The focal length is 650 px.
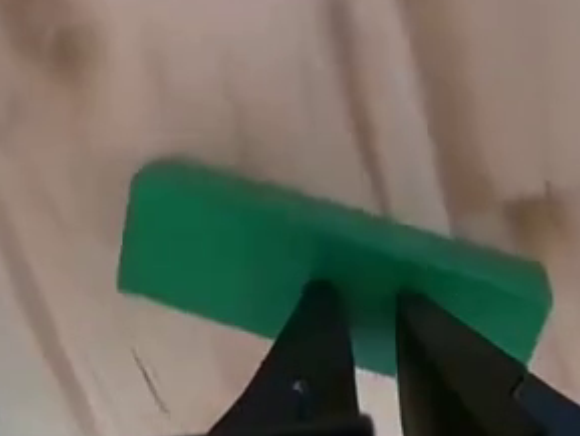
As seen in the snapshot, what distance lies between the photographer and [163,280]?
0.126 meters

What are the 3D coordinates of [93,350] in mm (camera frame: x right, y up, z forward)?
(-42, -28, 145)

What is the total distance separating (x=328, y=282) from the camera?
0.114 meters

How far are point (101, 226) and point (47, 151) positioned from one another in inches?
0.70

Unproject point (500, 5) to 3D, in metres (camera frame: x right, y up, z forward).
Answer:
(0.034, 0.035, 0.103)

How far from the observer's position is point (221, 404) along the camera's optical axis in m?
0.142

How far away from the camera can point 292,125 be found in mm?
118

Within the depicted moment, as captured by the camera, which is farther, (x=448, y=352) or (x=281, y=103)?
(x=281, y=103)

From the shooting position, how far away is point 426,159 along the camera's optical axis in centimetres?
11.4

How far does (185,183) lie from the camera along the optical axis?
0.119m

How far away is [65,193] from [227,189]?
0.120 feet

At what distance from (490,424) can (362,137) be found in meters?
0.063

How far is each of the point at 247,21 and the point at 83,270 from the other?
6.2 centimetres

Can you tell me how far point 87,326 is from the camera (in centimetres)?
14.3

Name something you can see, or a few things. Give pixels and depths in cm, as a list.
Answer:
- green block (213, 236): 11.9 cm

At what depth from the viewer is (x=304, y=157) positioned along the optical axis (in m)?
0.120

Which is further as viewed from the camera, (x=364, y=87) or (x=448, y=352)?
(x=364, y=87)
